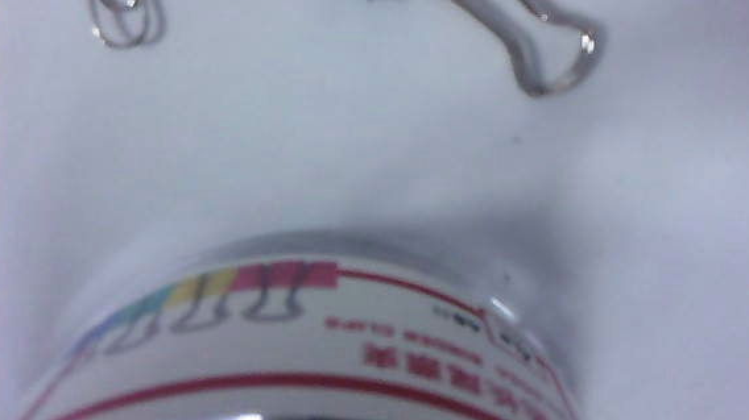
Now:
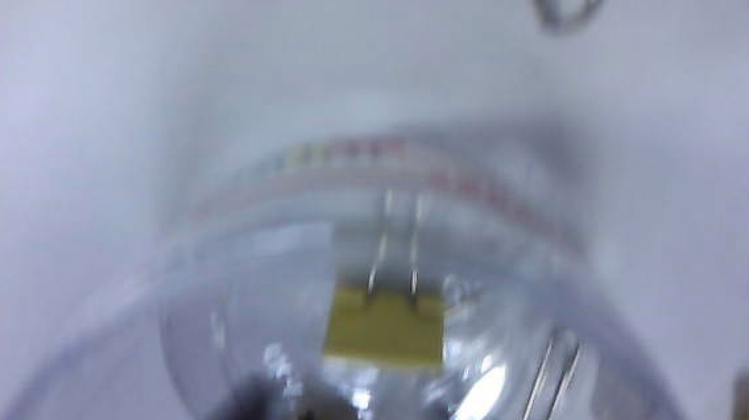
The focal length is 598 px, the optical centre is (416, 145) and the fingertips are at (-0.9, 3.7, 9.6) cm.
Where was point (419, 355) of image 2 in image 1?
out of view
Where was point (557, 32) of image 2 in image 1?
[537, 99]
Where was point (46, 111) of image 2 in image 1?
out of view
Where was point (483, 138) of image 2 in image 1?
[445, 237]
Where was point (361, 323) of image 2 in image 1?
out of view
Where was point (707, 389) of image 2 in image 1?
out of view
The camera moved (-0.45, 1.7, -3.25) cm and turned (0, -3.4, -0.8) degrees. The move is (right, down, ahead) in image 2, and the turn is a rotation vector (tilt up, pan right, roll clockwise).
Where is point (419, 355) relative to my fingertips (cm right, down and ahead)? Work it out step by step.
In image 1: out of view, so can't triangulate
Estimated depth ≈ 12.6 cm
Right of the camera = (x − centre x) × depth / focal length = (419 − 416) × 12.6 / 598 = 0.1 cm
Down from the camera = (y − centre y) × depth / focal length = (355 − 145) × 12.6 / 598 = 4.4 cm
Offset = (right, down, depth) − fingertips = (0.1, 4.4, 12.6) − (-0.9, 3.7, 9.6) = (1.0, 0.7, 3.0) cm
Is that point where the fingertips would close? no
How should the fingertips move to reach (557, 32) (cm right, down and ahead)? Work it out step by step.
In image 1: (537, 99)
Lens distortion: small
Without the rotation = (537, 99) rotated by (0, 3.4, 0.8) degrees = (575, 100)
Disparity in y = 100 − 32 = 68 px
Pixels from centre = 100 − 145 = -45 px
Depth = (focal length × move down − pixels from centre × move ahead) / disparity = (598 × 1.7 − (-45) × (-3.25)) / 68 = (1016.6 − 146.25) / 68 = 870.35 / 68 = 12.8 cm
Right of the camera = (x − centre x) × depth / focal length = (557 − 416) × 12.8 / 598 = 3.0 cm
Down from the camera = (y − centre y) × depth / focal length = (32 − 145) × 12.8 / 598 = -2.4 cm
Offset = (right, down, depth) − fingertips = (3.0, -2.4, 12.8) − (-0.9, 3.7, 9.6) = (3.9, -6.1, 3.2) cm
Is that point where the fingertips would close? no
